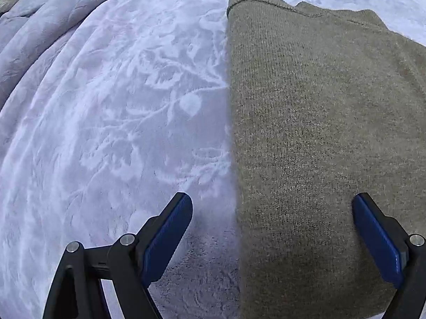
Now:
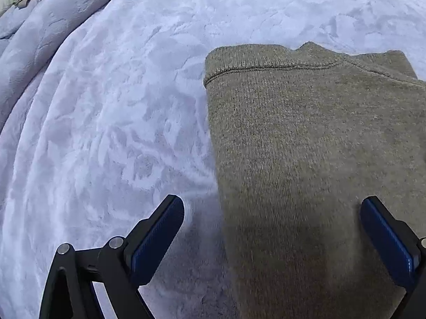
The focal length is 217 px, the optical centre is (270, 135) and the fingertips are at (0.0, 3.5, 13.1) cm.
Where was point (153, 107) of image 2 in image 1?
[180, 35]
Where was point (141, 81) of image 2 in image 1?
[172, 22]
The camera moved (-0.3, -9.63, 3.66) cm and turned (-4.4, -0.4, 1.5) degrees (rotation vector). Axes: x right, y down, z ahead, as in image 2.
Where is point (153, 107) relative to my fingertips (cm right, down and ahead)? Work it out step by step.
Match in image 1: (180, 35)
Lens distortion: too large to triangulate
Depth by eye ~ 15.6 cm
Right of the camera ~ -9.4 cm
Down from the camera ~ -2.3 cm
Offset = (right, down, depth) - fingertips = (-9.4, -2.3, 15.6) - (0.0, 3.5, 13.1) = (-9.4, -5.8, 2.5) cm
If I closed now, would that point be between the fingertips? no
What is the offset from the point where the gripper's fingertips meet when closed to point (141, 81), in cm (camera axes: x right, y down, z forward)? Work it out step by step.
Match in image 1: (172, 22)
Lens distortion: too large to triangulate
Depth by eye ~ 16.2 cm
Right of the camera ~ -11.3 cm
Down from the camera ~ -4.8 cm
Offset = (right, down, depth) - fingertips = (-11.3, -4.8, 16.2) - (0.0, 3.5, 13.1) = (-11.3, -8.3, 3.1) cm
If I closed now, would that point be between the fingertips? no
